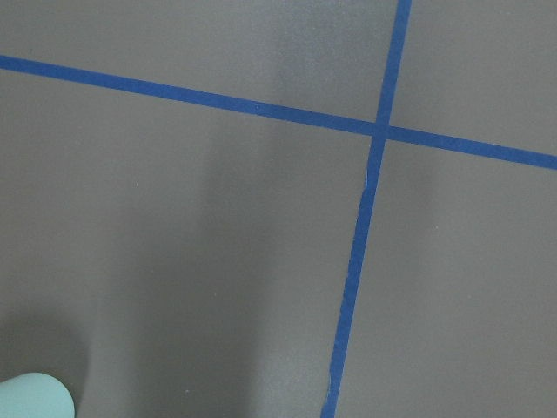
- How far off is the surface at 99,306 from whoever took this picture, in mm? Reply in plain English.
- The depth is 298 mm.
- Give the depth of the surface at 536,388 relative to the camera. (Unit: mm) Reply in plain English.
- About 295 mm.
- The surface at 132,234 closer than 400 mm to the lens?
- yes
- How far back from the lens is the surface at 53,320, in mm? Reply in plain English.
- I'd estimate 297 mm.
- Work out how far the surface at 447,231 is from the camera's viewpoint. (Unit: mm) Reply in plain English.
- Maybe 297 mm.
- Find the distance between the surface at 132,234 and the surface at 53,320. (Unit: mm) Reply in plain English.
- Somewhere around 87 mm.
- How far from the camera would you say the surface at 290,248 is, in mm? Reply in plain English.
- Close to 297 mm.
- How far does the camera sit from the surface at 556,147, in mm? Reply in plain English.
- Maybe 297 mm.
